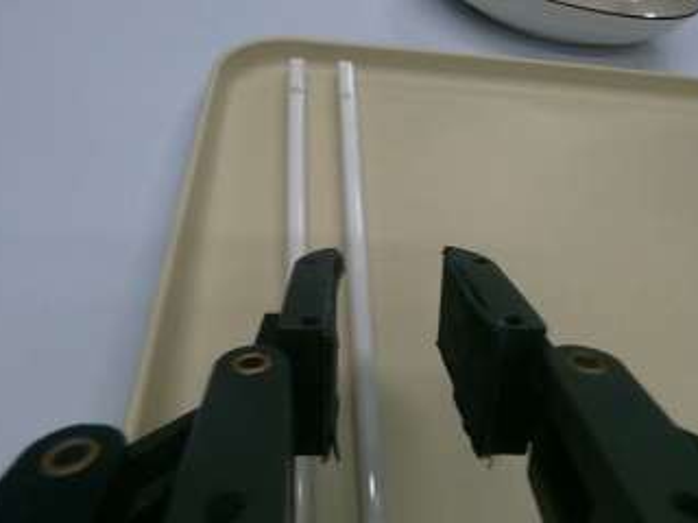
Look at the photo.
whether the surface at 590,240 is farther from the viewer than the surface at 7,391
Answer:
Yep
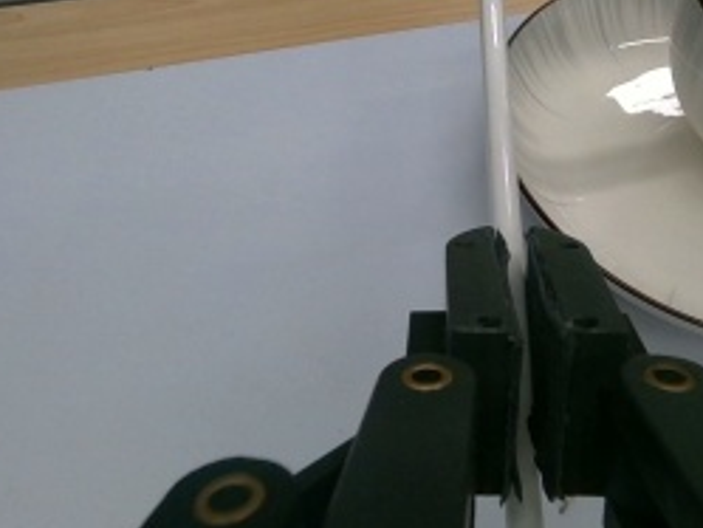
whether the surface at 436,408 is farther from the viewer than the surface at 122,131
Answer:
Nope
